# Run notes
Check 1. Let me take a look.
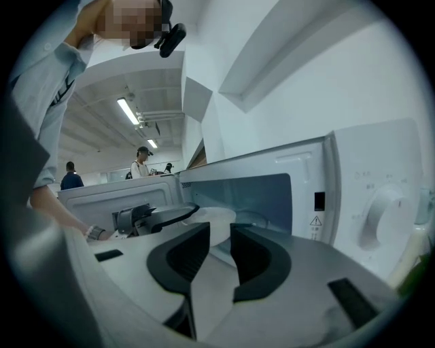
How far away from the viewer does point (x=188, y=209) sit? 0.149 meters
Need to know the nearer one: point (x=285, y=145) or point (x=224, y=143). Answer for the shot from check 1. point (x=285, y=145)
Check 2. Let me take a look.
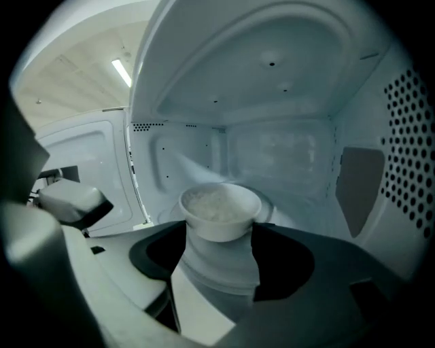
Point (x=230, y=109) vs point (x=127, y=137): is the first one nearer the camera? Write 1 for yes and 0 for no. 0
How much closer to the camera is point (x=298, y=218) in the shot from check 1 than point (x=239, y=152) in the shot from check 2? 0.213 meters
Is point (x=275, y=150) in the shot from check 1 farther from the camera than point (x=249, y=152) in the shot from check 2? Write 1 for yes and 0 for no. 0
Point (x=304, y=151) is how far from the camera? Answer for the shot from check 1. 0.088 meters
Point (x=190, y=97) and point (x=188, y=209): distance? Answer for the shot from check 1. 0.768 meters
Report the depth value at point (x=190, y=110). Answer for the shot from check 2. 0.165 meters
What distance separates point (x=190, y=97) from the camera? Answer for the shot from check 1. 0.616 meters
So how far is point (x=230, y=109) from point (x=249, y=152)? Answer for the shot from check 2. 0.135 meters
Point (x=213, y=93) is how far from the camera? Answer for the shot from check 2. 0.123 meters
